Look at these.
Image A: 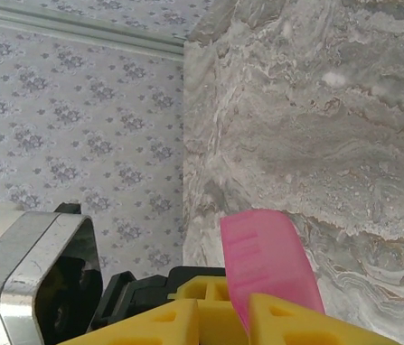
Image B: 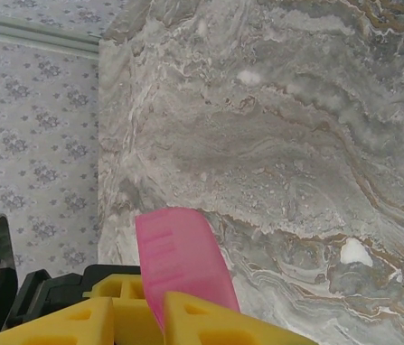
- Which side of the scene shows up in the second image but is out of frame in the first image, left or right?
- Right.
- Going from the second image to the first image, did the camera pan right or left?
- Left.
